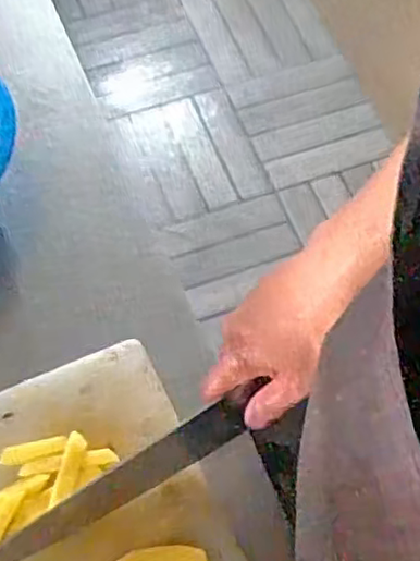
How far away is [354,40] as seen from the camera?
1972 millimetres

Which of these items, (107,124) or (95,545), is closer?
(95,545)

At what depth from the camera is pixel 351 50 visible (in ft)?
6.445

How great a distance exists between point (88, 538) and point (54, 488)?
0.047m

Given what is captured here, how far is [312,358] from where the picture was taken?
502 millimetres

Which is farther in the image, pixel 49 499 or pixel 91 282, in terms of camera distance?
pixel 91 282

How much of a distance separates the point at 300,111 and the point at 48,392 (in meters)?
1.351

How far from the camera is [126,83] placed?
179.8 centimetres

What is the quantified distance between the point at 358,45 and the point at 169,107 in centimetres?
53.0

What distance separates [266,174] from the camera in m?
1.696

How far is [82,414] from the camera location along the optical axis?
0.583m

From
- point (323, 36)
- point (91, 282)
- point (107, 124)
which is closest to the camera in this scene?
point (91, 282)

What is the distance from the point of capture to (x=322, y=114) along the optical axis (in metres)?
1.804

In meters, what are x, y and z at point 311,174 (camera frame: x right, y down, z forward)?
(0.223, -0.227, 1.696)

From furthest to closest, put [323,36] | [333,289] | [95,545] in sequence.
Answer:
[323,36]
[95,545]
[333,289]

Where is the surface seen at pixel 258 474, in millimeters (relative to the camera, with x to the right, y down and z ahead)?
(38, 150, 561)

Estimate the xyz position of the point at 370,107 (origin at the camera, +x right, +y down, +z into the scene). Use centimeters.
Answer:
(37.4, -39.8, 183.2)

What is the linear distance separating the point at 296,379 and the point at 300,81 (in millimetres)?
1463

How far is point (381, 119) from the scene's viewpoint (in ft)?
5.909

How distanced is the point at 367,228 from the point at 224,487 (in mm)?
225

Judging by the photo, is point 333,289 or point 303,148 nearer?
point 333,289

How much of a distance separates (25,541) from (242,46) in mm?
1571

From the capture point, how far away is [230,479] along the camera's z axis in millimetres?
562
